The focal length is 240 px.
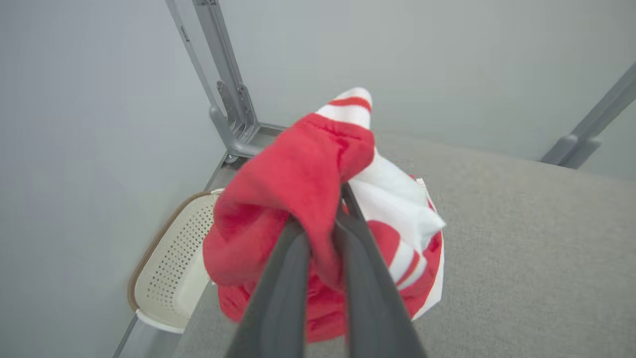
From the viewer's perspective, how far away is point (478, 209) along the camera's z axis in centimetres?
31.2

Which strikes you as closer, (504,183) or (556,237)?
(556,237)

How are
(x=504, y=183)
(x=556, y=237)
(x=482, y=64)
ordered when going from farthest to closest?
(x=482, y=64)
(x=504, y=183)
(x=556, y=237)

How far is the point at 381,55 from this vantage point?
61.8 centimetres

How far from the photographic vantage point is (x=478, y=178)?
0.345 meters

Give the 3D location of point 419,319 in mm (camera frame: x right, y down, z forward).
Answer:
(102, 149, 238)

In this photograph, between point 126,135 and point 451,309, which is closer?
point 451,309

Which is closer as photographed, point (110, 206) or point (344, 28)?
point (110, 206)

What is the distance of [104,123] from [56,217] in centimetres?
17.8

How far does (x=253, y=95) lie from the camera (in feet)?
2.783

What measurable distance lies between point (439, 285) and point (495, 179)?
191mm

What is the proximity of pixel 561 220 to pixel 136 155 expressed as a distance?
73.7 cm

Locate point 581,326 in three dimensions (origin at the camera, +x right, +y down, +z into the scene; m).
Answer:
(0.267, 0.158, 0.225)

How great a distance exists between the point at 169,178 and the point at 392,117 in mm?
650

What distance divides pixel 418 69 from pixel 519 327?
0.572 m

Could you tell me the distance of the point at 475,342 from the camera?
227 millimetres

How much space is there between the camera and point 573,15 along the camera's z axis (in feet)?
1.432

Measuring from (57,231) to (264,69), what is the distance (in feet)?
2.042

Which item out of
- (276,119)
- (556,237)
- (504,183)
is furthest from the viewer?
(276,119)

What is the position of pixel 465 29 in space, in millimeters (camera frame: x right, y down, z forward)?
(323, -311, 517)

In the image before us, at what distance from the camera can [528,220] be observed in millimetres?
300

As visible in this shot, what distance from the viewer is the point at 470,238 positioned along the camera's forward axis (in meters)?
0.288

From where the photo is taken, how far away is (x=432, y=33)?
54.3 cm
